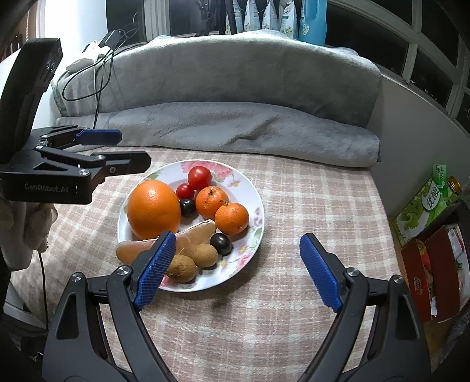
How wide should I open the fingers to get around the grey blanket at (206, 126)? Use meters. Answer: 0.088 m
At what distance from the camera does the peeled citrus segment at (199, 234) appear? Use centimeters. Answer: 18.0 cm
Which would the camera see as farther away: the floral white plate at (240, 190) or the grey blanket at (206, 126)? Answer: the grey blanket
